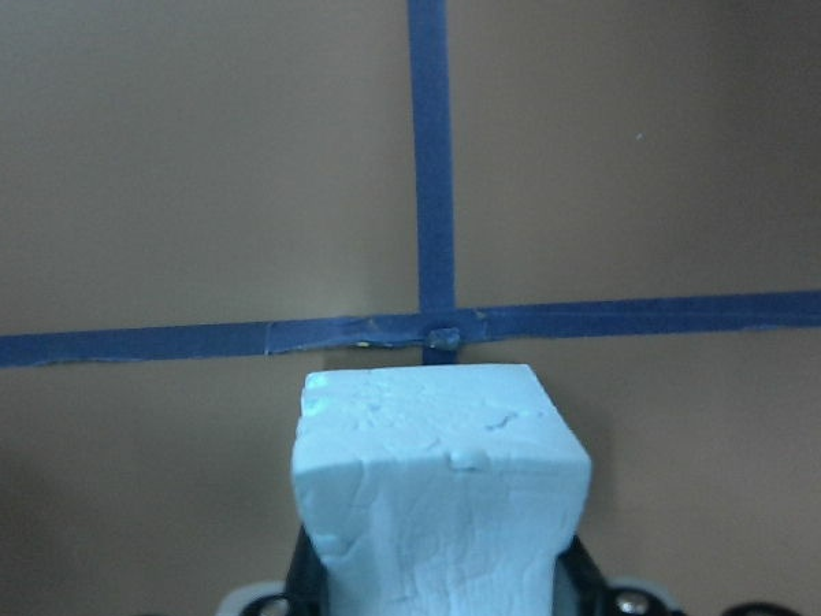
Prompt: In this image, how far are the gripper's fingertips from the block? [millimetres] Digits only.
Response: 48

